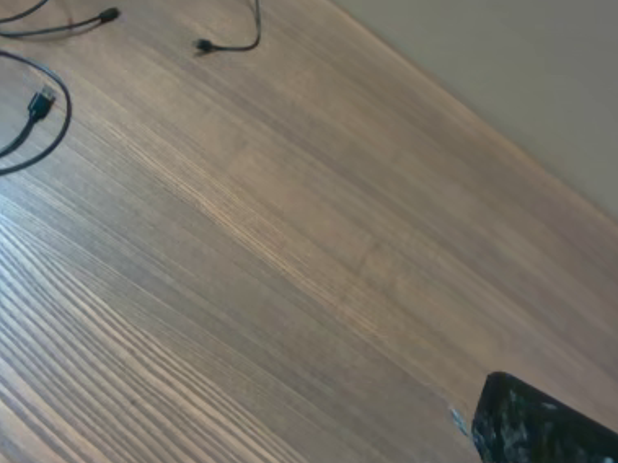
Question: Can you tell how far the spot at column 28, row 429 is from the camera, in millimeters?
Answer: 340

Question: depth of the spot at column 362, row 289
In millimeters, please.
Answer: 522

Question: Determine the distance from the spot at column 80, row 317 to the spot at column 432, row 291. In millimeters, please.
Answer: 345

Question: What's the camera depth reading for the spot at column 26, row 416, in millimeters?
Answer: 343

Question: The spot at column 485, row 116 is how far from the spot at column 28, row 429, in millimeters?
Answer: 643

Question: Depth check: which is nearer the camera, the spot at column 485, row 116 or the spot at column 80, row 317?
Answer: spot at column 80, row 317

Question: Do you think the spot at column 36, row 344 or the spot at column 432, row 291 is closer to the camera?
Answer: spot at column 36, row 344

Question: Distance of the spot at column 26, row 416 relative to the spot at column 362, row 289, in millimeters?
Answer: 309

